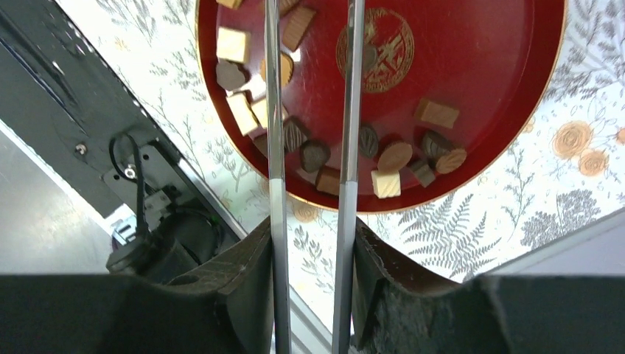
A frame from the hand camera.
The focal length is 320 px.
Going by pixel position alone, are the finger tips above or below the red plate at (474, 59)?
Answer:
The finger tips appear below the red plate at (474, 59) in the picture.
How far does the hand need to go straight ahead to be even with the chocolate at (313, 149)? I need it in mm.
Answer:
Estimated 134 millimeters.
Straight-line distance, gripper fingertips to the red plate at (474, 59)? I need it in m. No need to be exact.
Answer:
0.24 meters away.
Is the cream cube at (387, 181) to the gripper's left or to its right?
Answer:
For the cream cube at (387, 181), it's right.
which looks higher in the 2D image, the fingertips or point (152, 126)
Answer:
In the 2D image, point (152, 126) appears higher than the fingertips.
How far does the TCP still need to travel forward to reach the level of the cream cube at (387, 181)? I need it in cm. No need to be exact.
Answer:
Estimated 12 centimeters.
